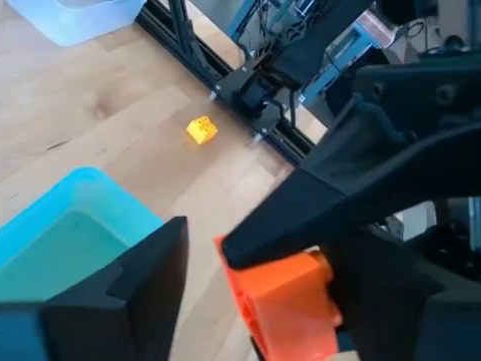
Along where the gripper points, the separation between its tips and the yellow block is 39 cm.
To be in line with the yellow block, the fingertips should slide 5 cm left.
